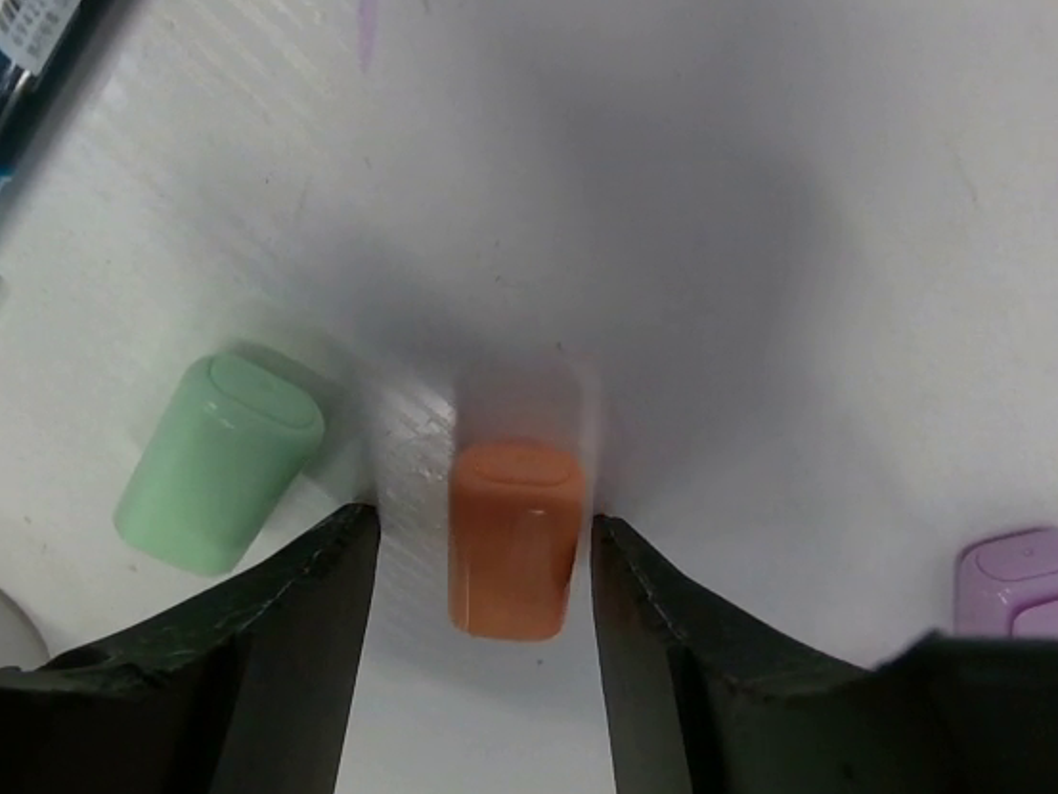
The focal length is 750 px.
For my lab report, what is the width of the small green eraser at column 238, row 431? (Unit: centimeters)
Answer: 2.3
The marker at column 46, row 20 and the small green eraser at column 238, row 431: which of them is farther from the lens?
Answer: small green eraser
